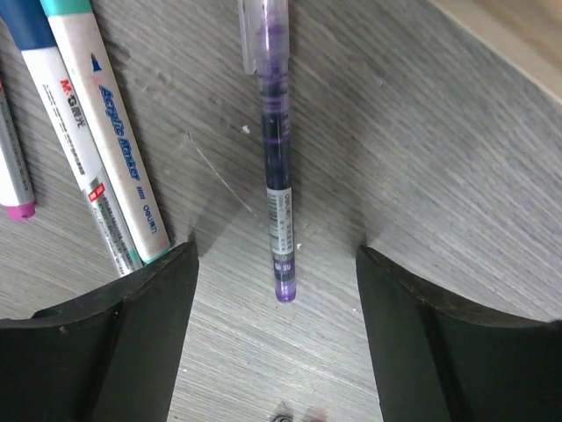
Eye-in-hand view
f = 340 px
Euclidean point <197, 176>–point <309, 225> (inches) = 2.0
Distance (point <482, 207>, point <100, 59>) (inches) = 5.9
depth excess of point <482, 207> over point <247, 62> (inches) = 1.3
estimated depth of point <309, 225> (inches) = 5.7
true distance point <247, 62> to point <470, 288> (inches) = 5.7
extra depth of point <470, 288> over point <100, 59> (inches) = 2.4
